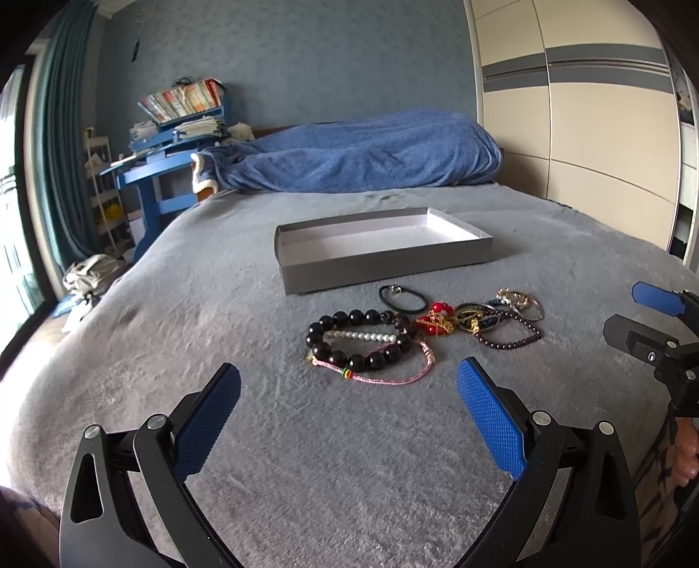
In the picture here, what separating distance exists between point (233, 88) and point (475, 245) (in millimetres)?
1963

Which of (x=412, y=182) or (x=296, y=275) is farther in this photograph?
(x=412, y=182)

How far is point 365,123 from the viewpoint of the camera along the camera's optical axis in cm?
121.8

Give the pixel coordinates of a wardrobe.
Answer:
(589, 109)

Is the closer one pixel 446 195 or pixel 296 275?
pixel 296 275

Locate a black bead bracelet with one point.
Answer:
(361, 339)

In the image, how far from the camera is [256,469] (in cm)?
12.4

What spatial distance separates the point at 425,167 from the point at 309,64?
4.148 ft

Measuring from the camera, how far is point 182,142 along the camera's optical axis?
1064 millimetres

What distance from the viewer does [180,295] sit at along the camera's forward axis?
0.32 metres

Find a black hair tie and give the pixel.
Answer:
(403,298)

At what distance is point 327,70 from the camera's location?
1424 mm

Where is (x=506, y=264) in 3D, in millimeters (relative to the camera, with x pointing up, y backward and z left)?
(36, -346, -230)

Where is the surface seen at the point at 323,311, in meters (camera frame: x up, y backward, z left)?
(-0.023, -0.271, 0.027)

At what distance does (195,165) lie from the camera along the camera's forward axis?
2.968 feet

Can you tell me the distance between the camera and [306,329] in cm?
24.8

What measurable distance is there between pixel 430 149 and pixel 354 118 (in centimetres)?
91.3

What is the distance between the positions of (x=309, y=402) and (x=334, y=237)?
341mm

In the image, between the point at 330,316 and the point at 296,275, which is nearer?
the point at 330,316

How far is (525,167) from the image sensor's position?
139.6 centimetres

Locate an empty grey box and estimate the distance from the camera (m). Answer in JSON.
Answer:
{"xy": [385, 262], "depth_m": 0.308}

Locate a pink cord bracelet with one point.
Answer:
[393, 376]

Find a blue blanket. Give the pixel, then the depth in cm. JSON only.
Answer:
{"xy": [358, 157], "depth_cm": 103.1}
